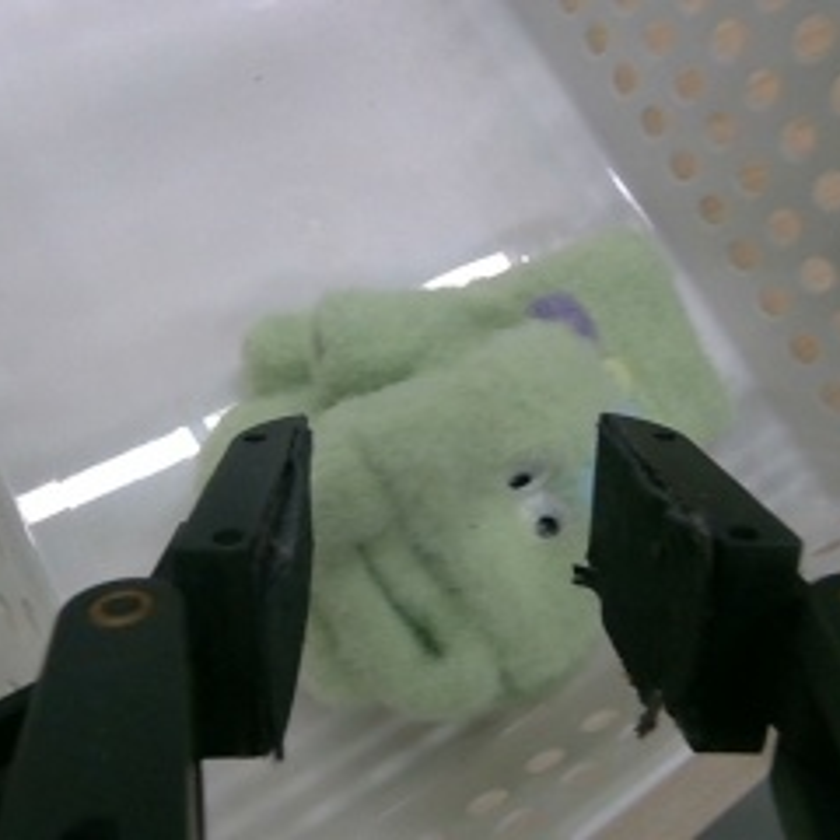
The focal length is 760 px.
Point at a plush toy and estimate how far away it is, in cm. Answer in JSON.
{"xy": [477, 477], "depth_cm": 13.2}
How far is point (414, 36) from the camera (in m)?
0.226
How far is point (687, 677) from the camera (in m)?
0.073
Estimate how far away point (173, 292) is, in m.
0.188
